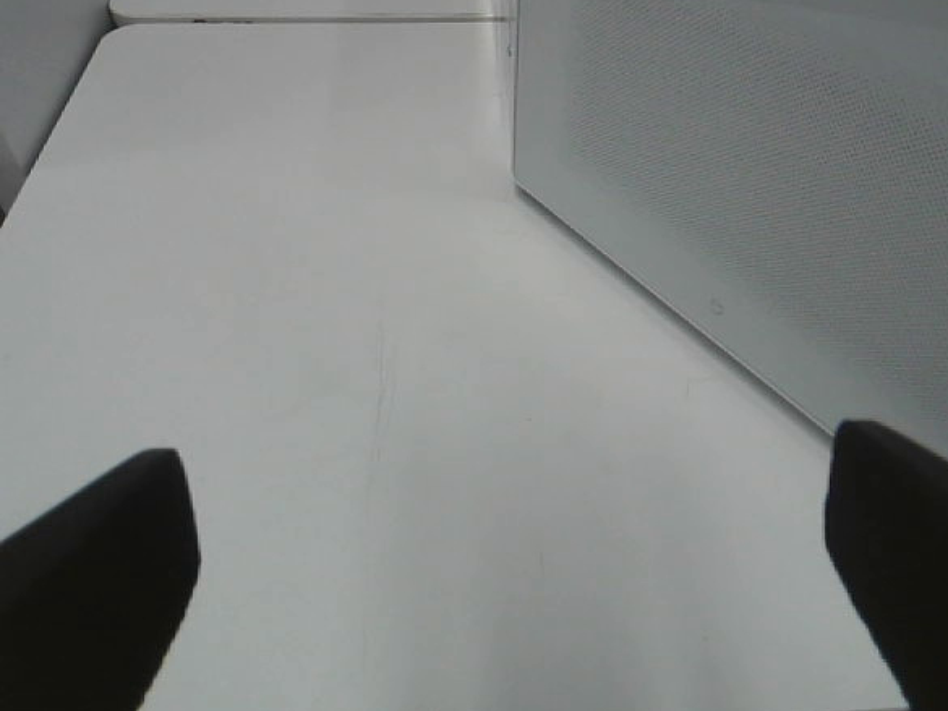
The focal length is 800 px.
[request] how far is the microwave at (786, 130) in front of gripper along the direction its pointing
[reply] 10.0 inches
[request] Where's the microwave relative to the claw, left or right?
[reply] right
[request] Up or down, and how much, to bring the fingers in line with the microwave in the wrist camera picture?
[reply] up: 0.6 inches
